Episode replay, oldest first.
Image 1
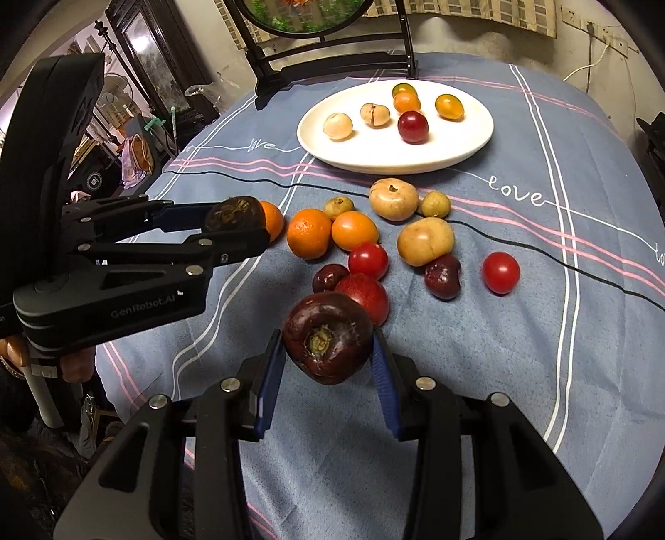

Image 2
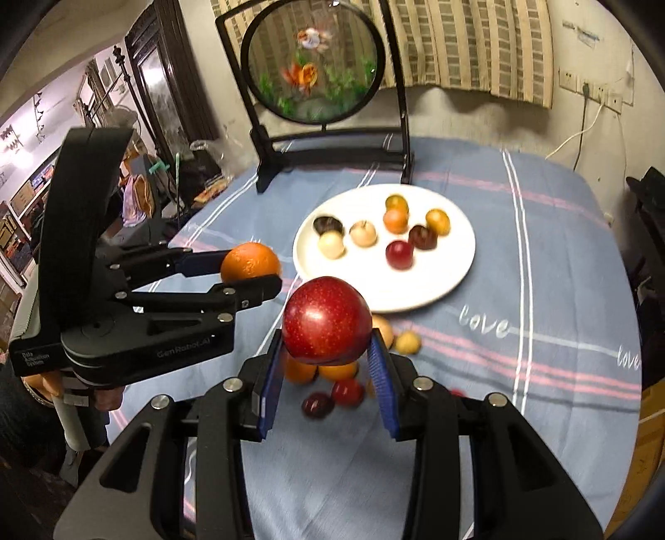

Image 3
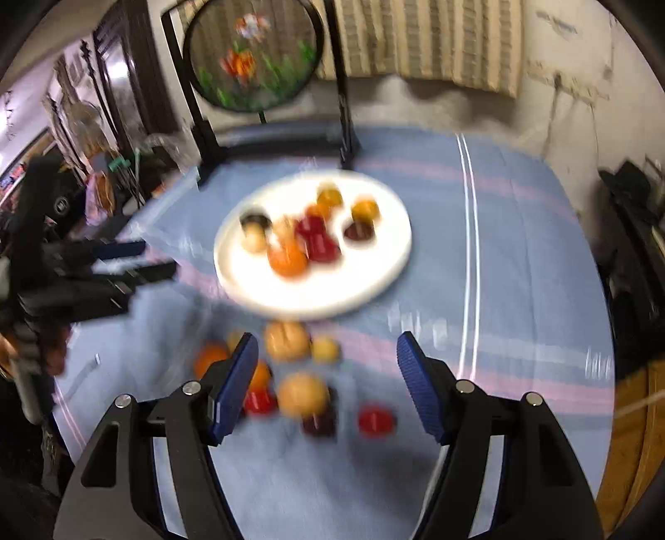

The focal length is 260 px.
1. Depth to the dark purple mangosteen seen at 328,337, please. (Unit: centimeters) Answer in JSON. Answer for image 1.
{"estimate_cm": 10.7}
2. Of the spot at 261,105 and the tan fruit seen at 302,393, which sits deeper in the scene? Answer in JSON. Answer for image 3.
{"estimate": "spot at 261,105"}
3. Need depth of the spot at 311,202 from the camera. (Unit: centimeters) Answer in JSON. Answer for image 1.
{"estimate_cm": 26.9}
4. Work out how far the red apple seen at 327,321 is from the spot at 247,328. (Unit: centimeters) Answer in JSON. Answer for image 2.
{"estimate_cm": 26.4}
